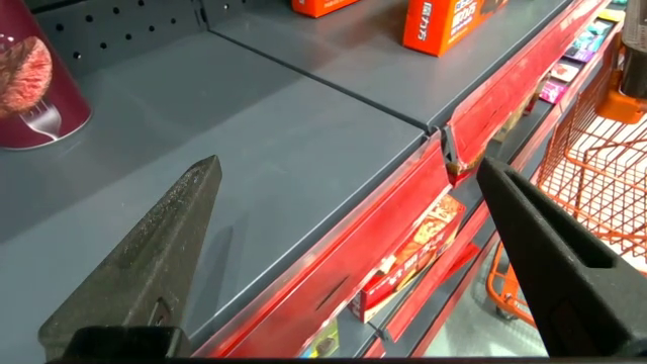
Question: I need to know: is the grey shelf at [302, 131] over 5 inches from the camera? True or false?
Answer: true

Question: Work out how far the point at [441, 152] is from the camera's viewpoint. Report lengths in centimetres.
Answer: 24.2 centimetres.

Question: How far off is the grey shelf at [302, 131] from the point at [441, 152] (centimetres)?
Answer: They're about 10.3 centimetres apart.

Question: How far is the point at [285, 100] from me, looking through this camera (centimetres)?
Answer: That's 27.6 centimetres.

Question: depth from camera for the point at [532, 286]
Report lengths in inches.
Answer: The camera is 3.6 inches from the point at [532, 286].

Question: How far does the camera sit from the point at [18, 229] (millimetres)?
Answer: Approximately 196 millimetres.

